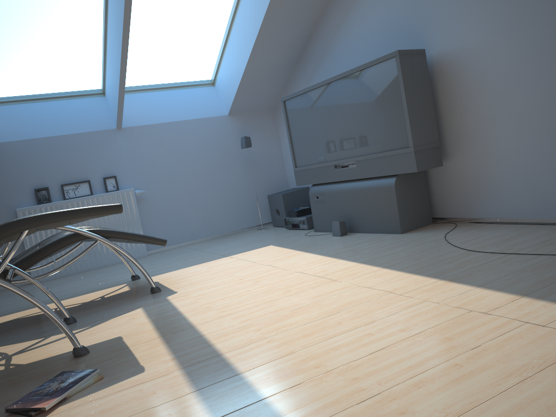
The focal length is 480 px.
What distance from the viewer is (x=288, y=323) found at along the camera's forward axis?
225 centimetres

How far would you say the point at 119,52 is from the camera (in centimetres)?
461

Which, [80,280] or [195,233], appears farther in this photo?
[195,233]

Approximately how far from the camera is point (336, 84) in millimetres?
4374

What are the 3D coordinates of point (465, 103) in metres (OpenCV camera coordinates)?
(1.46, -0.82, 3.74)

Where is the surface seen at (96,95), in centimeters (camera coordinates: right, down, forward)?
(-213, -132, 566)

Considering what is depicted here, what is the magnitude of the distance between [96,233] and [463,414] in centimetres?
274

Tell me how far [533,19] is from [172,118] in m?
3.98

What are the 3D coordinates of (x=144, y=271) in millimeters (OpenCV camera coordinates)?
(-958, 453, 3445)

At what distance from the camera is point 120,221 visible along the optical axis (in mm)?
5392

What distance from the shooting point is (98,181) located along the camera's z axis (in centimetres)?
541

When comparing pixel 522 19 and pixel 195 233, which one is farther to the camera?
pixel 195 233

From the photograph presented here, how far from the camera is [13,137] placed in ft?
16.6

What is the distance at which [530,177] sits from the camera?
3.38 m

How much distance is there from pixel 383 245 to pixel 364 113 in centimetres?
120

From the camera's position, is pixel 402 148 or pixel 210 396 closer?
pixel 210 396

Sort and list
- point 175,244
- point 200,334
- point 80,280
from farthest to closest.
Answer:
point 175,244 → point 80,280 → point 200,334

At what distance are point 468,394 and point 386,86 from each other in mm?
2964

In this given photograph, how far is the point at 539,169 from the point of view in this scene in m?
3.31

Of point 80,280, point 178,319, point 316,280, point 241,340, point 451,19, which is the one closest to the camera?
point 241,340

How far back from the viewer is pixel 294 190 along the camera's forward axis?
5.90 metres

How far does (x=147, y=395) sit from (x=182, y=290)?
167cm

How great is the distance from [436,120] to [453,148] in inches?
11.1
